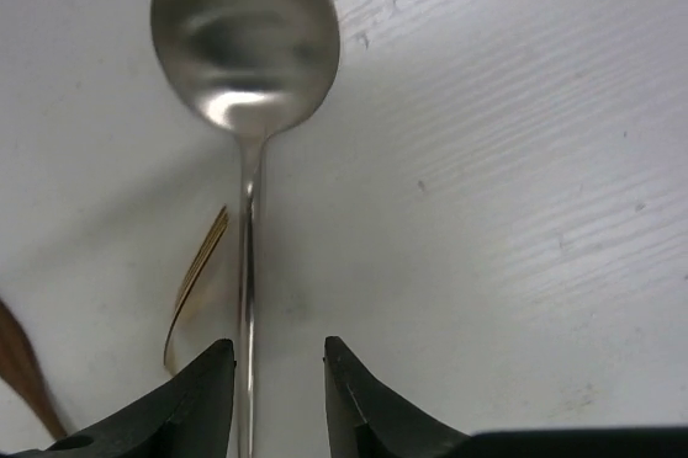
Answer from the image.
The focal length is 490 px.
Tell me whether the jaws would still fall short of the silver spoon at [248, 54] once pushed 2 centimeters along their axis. yes
